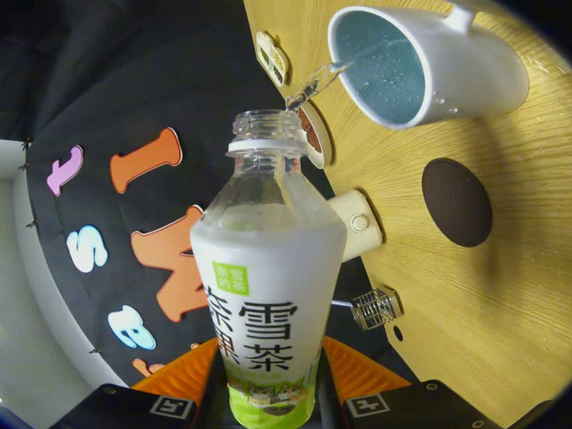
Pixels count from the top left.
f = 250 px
Input: How far is the spot at pixel [129, 357] from where the picture was taken? Answer in cm. A rough figure will do. Don't use digits.
Output: seventy-three centimetres
Input: If I'm looking through this camera, how far away is the spot at pixel [216, 60]? Answer in cm. A rough figure will do. Don't use digits.
Output: sixty-eight centimetres
Input: how about the spot at pixel [152, 77], is it farther than 30 centimetres from the camera
Output: yes
Input: How far is the spot at pixel [449, 167] from me, looking through this camera? Answer in cm. A rough figure will do. Don't use digits.
Output: nineteen centimetres
Input: Looking at this photo, what's the depth of the spot at pixel [238, 252]? Answer in cm. A rough figure will do. Don't use digits.
Output: seven centimetres
Input: Compared to the spot at pixel [461, 222], how much farther from the lens is the spot at pixel [182, 155]? Answer in cm. A rough figure will do. Don't use digits.
Output: forty-eight centimetres
Input: In three-dimensional space, how far apart are the spot at pixel [152, 77] and the spot at pixel [182, 155]? Answer in cm. A rough figure will do. Don't use digits.
Output: forty centimetres
